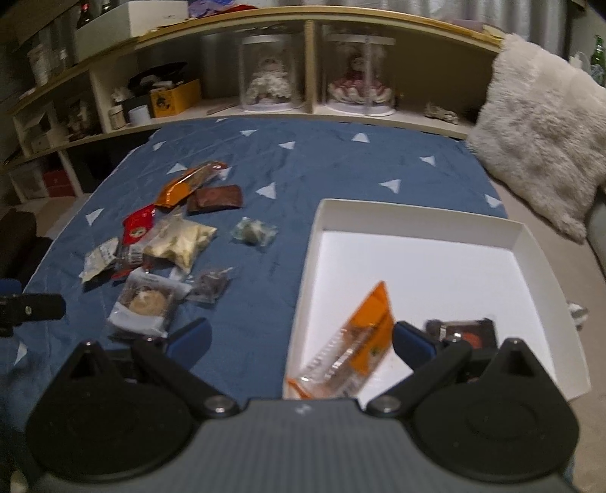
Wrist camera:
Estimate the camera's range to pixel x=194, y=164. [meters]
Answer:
approx. 0.495 m
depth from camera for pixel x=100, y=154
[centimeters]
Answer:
approx. 81.4 cm
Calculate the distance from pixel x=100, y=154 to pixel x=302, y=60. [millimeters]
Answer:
approx. 801 mm
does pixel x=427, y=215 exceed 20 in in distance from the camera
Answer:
no
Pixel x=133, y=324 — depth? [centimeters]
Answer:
approx. 25.2 cm
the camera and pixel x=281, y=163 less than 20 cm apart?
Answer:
no
